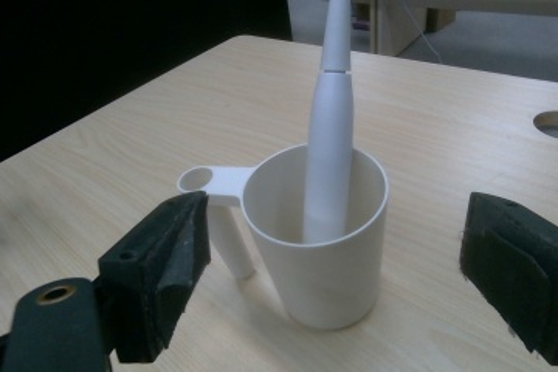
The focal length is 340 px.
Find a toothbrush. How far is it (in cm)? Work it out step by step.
Location: (330, 132)
Endpoints: (311, 120), (353, 123)
Size in pixels = sqrt((353 - 311)^2 + (123 - 120)^2) = 42 px
True size: about 2.1 cm
Distance from the camera = focal length * true size / size in pixels = 340 * 2.1 / 42 = 17.0 cm
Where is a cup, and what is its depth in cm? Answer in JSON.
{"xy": [332, 282], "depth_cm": 16.9}
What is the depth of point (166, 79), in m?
0.53
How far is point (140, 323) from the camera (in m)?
0.07
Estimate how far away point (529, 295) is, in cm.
7.3
